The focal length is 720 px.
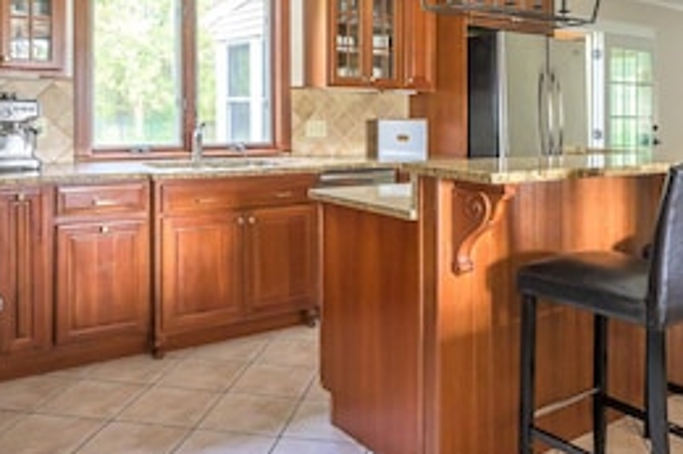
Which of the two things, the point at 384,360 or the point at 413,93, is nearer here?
the point at 384,360

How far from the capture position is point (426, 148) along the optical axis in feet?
16.1

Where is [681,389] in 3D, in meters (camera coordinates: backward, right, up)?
(-2.46, 1.14, -0.52)

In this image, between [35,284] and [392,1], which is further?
[392,1]

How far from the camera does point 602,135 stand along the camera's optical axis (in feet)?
22.1

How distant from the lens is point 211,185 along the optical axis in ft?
11.7

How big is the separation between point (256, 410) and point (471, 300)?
43.5 inches

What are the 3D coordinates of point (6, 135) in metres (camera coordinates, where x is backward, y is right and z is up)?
(-3.34, -1.53, 0.44)

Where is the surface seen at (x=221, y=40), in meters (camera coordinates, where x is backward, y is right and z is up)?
(-4.23, -0.71, 1.14)

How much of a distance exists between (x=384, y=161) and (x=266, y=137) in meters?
0.74

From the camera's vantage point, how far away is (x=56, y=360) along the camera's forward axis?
11.1 feet

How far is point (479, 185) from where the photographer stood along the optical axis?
6.80 ft

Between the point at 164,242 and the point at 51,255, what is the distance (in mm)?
490

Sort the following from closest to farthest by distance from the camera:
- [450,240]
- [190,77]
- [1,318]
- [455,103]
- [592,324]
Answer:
[450,240], [592,324], [1,318], [190,77], [455,103]

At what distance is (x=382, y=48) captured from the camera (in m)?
4.53

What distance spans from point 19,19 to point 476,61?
288cm

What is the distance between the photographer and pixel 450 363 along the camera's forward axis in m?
2.27

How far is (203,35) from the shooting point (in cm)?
410

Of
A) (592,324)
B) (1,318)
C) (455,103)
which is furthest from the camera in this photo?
(455,103)

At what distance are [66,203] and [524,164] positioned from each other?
2.06m

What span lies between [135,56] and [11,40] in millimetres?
722

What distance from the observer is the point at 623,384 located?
2750 millimetres

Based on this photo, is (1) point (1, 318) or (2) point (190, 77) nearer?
(1) point (1, 318)
